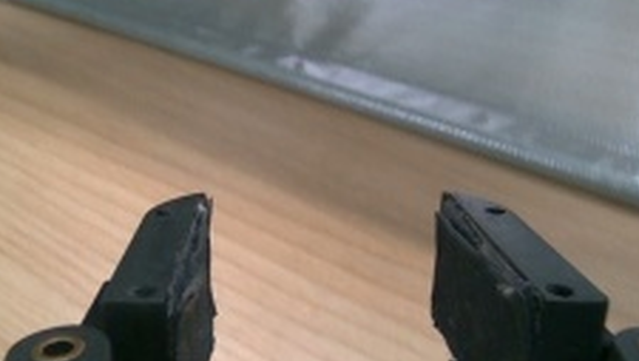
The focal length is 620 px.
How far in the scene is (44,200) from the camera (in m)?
0.261

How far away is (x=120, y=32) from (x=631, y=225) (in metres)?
0.285

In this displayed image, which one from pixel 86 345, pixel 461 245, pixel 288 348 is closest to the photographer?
pixel 86 345

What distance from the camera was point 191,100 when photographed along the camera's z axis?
30.8 cm

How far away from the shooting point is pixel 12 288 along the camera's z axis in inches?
8.92

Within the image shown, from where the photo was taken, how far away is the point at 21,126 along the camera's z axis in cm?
30.3

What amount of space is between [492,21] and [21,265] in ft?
0.864

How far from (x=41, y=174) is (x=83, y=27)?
5.46 inches

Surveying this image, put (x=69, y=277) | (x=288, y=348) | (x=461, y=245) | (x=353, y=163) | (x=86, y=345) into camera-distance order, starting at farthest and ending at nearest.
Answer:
1. (x=353, y=163)
2. (x=69, y=277)
3. (x=288, y=348)
4. (x=461, y=245)
5. (x=86, y=345)

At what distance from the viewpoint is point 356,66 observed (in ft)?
1.040

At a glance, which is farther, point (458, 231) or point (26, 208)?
point (26, 208)

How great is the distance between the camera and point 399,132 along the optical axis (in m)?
0.280

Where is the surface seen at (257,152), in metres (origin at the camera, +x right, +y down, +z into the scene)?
(-0.028, -0.013, 0.277)

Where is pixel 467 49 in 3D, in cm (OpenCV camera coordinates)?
(7.4, -6.6, 32.2)

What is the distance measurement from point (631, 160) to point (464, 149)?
0.064 metres

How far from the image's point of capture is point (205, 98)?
12.21 inches

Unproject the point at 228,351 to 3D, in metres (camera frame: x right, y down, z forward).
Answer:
(-0.031, 0.057, 0.202)

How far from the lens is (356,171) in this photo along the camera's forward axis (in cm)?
26.3

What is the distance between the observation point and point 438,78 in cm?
30.6

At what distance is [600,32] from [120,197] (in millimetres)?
249

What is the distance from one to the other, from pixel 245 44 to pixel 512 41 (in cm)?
14.0

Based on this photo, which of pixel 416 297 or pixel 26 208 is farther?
pixel 26 208

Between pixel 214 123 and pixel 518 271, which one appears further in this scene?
pixel 214 123
